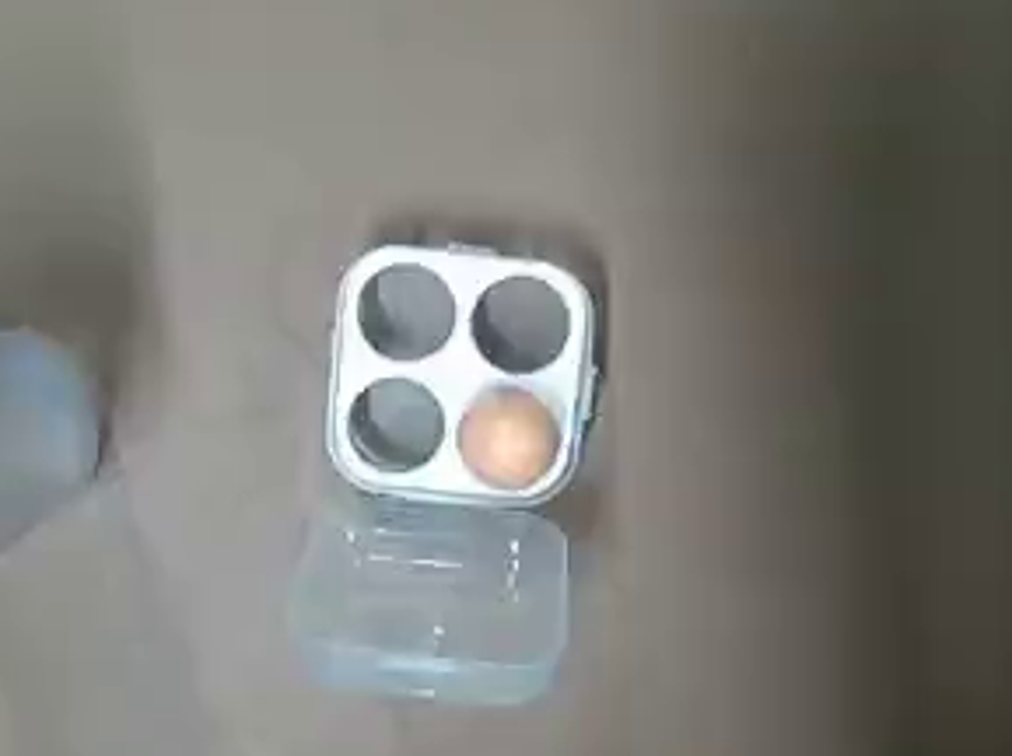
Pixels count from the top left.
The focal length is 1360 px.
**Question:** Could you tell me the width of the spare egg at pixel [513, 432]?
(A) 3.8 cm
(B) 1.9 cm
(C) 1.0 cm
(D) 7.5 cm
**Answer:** (A) 3.8 cm

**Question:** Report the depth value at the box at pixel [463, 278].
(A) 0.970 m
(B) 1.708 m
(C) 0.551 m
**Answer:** (C) 0.551 m

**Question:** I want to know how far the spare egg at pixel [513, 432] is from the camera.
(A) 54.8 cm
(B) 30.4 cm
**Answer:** (A) 54.8 cm

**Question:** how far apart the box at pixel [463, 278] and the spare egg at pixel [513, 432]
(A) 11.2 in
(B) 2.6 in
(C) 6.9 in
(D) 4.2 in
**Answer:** (B) 2.6 in

